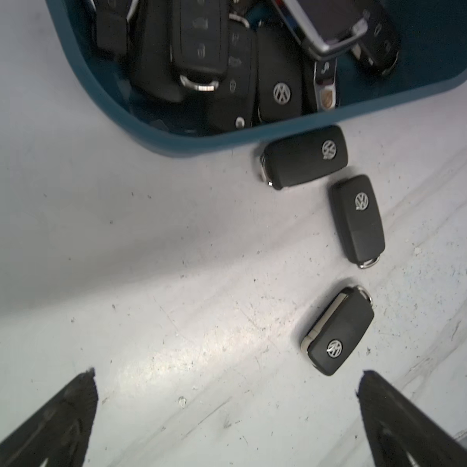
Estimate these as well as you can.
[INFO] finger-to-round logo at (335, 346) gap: 141 mm
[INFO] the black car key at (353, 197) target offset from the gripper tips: Right by 104 mm, up by 22 mm and forward by 125 mm
